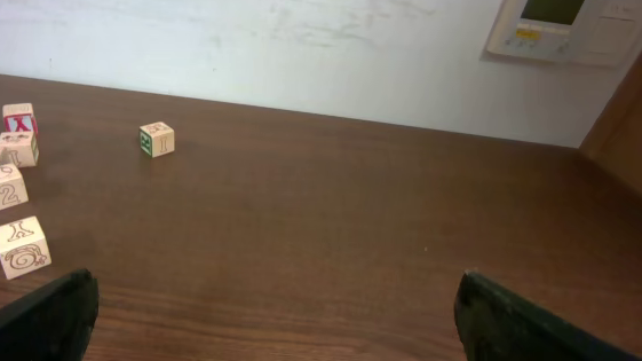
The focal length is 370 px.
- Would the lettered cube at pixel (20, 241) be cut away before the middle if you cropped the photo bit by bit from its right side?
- no
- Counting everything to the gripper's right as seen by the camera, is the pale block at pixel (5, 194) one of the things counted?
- no
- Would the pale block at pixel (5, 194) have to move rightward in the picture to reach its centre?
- yes
